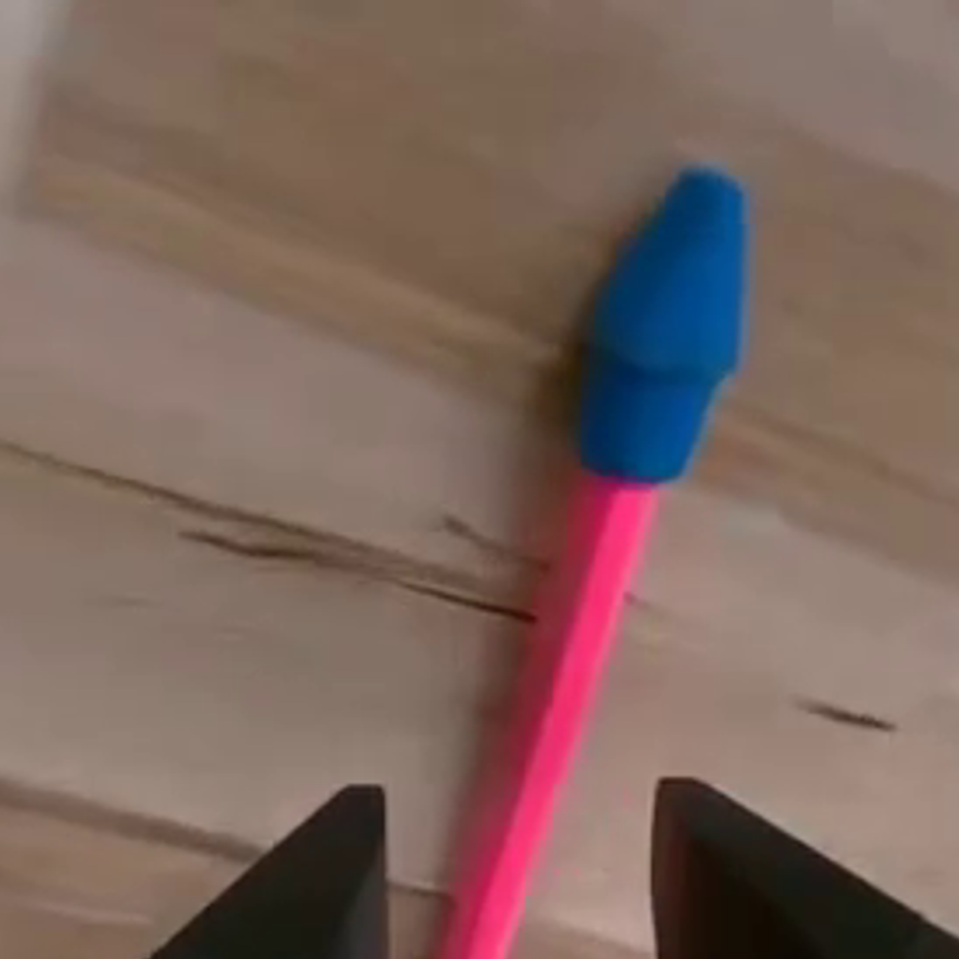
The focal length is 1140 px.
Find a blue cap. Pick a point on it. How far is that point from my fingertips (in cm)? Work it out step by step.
Where the fingertips would meet: pixel (516, 821), depth ≈ 10.9 cm
Blue cap: pixel (670, 309), depth ≈ 9.8 cm
Ahead = object depth − fingertip depth = 9.8 − 10.9 = -1.1 cm
Right of the fingertips ≈ 1.2 cm
Down from the fingertips ≈ -4.6 cm
Total distance = √(ahead² + right² + down²) = √((-1.1)² + 1.2² + (-4.6)²) = 4.9 cm
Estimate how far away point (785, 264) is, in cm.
10.2
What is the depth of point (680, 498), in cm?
11.2
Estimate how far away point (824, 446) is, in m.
0.11
